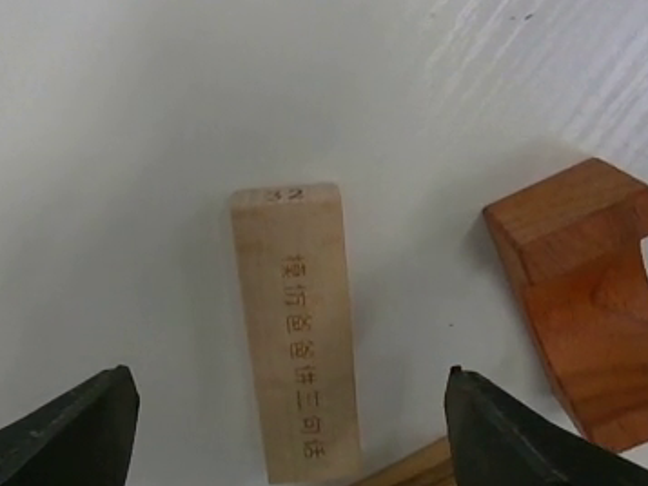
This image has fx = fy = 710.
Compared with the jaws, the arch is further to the right in the image.
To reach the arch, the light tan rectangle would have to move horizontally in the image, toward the right.
